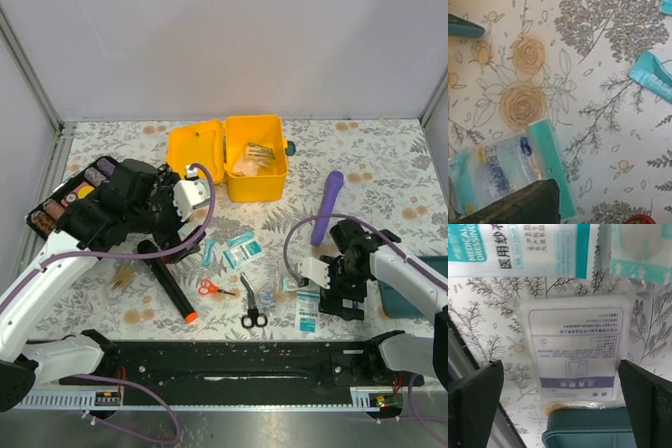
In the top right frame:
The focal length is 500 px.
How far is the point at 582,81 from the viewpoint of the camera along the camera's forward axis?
0.401 m

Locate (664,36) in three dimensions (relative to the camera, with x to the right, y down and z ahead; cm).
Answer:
(7.9, -5.8, 37.7)

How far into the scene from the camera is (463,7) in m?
0.442

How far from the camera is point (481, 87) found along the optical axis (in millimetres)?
435

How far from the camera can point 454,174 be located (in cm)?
42.3

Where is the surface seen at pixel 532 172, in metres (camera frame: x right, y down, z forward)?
(-0.019, 0.047, 0.406)

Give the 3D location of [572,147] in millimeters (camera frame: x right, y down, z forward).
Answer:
(12, 28, 403)

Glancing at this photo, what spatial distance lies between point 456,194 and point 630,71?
0.545 ft

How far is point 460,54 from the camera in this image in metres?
0.443

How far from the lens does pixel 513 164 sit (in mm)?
410

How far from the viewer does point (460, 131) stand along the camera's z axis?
44.1 centimetres

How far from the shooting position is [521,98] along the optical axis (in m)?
0.421

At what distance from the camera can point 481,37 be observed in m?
0.435
